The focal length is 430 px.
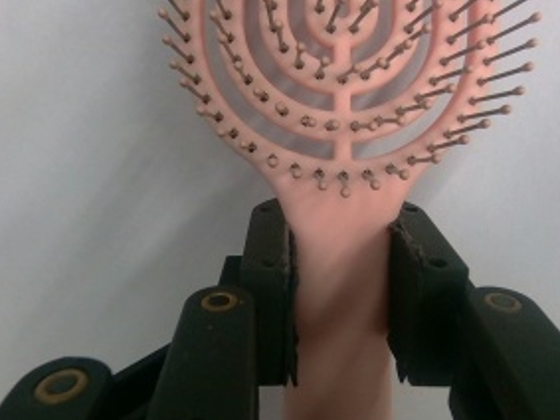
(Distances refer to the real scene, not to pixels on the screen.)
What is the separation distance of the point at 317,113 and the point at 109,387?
0.176 ft

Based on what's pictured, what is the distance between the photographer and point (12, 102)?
129mm

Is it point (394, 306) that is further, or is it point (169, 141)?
point (169, 141)

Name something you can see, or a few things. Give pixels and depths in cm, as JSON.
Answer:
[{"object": "pink hairbrush", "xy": [339, 88], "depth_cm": 7.6}]

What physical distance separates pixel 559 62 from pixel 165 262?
133mm

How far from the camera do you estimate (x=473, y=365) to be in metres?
0.067

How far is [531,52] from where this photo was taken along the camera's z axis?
12.4cm

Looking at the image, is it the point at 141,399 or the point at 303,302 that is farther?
the point at 303,302

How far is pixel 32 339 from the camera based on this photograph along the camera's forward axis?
5.28 inches

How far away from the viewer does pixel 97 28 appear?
127 millimetres

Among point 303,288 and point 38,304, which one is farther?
point 38,304

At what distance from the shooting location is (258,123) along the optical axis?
79 mm

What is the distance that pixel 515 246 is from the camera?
128 mm

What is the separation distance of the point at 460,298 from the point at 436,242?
0.040 ft

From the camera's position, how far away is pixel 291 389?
9.3cm

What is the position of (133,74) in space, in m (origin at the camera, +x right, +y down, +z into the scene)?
(-0.043, -0.040, 0.127)

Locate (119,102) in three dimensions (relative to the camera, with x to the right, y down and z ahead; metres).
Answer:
(-0.047, -0.032, 0.128)

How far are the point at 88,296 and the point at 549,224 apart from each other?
0.466ft
